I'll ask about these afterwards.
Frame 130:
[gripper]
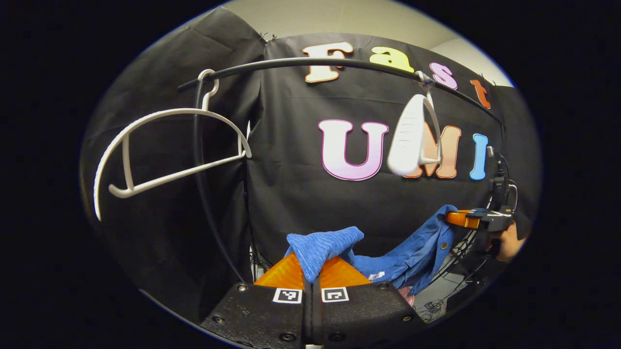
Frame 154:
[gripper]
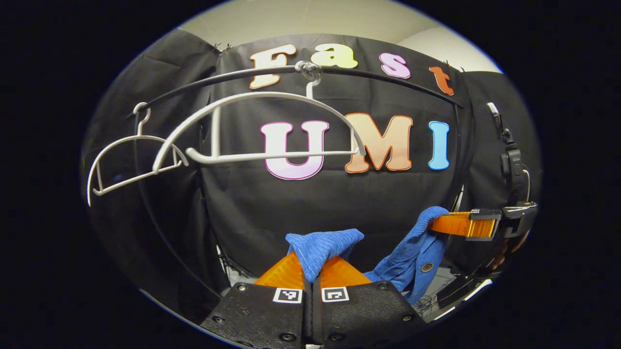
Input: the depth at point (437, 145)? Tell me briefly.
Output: It's 23.1 inches away.
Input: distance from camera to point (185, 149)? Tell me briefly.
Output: The depth is 20.8 inches.
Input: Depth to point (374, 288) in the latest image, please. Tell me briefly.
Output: Looks like 2.4 inches.
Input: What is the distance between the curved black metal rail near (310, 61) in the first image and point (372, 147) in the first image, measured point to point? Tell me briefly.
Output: approx 21.4 inches
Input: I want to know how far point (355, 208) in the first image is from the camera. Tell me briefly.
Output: I'd estimate 26.4 inches.
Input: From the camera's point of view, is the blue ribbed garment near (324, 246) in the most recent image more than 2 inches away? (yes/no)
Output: Yes
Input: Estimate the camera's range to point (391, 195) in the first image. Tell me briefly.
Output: Depth: 24.9 inches.
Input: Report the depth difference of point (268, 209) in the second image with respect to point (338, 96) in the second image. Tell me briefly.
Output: Point (268, 209) in the second image is farther by 4.1 inches.
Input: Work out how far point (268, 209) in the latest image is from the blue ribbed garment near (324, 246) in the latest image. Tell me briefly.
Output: 25.1 inches
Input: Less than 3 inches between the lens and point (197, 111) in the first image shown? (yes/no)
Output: No
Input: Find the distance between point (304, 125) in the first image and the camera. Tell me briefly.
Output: Point (304, 125) in the first image sits about 26.4 inches away.
